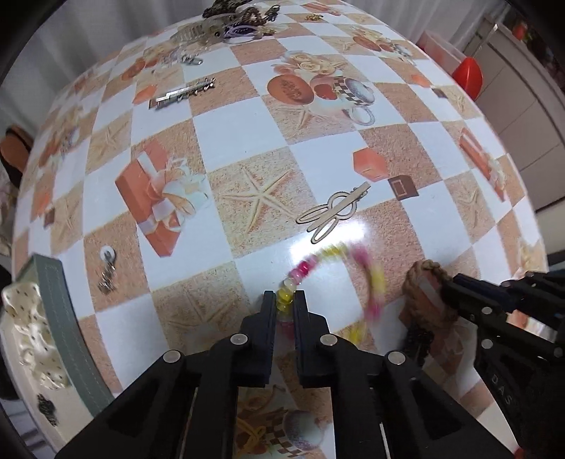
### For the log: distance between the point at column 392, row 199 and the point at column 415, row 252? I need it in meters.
0.043 meters

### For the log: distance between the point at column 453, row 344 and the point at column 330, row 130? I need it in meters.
0.206 meters

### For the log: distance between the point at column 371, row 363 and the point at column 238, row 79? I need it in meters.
0.243 meters

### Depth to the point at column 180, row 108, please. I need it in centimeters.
15.9 centimeters

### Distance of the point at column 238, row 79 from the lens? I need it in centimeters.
17.1 centimeters

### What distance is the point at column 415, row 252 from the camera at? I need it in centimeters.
13.9 centimeters

